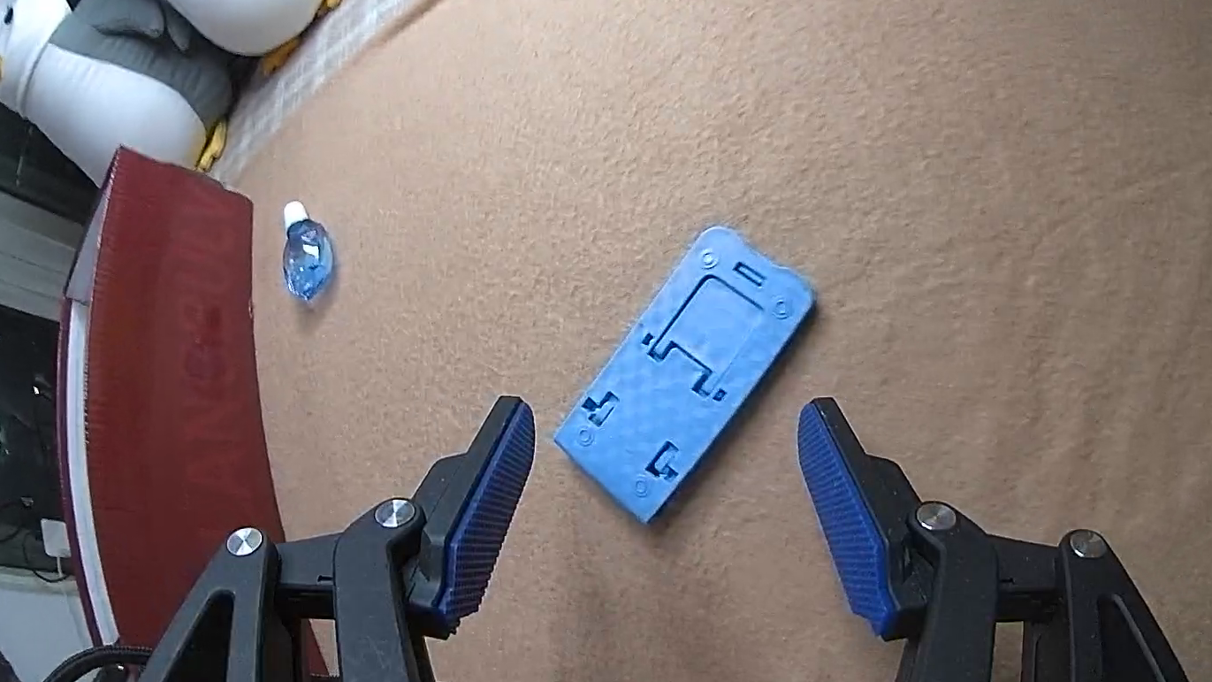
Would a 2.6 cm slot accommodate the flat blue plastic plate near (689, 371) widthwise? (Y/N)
N
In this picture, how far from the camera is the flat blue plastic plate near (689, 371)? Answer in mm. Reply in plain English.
The flat blue plastic plate near (689, 371) has a depth from the camera of 142 mm.
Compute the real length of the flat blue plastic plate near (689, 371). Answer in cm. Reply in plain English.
The maximum extent of the flat blue plastic plate near (689, 371) is roughly 7.7 cm.
